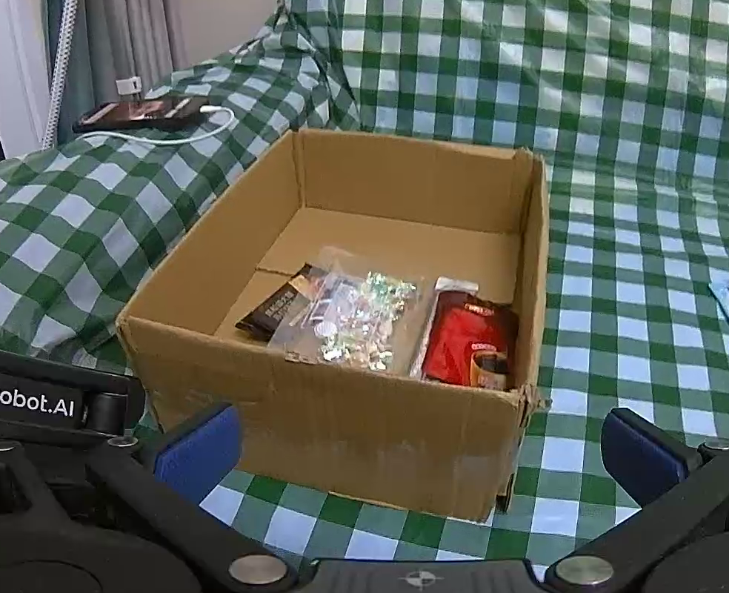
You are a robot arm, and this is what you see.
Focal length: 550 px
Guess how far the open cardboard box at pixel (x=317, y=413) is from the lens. About 13.4 inches.
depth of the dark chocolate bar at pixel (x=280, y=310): That's 18.9 inches.
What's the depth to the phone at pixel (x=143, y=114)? Around 21.9 inches.
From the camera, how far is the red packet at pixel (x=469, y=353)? I'd say 17.2 inches.
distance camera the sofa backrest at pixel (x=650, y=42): It's 24.6 inches away.
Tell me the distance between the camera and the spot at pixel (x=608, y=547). 2.3 inches.
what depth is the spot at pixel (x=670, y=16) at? The spot at pixel (x=670, y=16) sits about 23.6 inches away.
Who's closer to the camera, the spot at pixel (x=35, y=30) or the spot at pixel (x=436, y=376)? The closer one is the spot at pixel (x=436, y=376).
